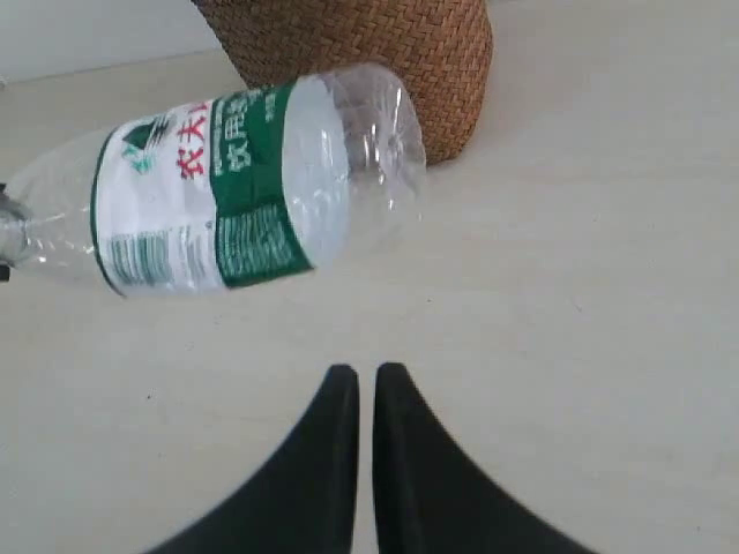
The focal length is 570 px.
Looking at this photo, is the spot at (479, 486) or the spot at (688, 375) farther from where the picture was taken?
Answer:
spot at (688, 375)
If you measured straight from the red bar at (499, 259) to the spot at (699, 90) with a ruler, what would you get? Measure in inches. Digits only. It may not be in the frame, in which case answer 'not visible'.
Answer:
not visible
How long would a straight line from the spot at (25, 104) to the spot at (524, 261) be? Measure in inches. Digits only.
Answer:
33.6
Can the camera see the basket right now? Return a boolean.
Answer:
True
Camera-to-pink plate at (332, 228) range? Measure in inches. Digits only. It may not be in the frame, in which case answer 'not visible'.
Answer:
not visible
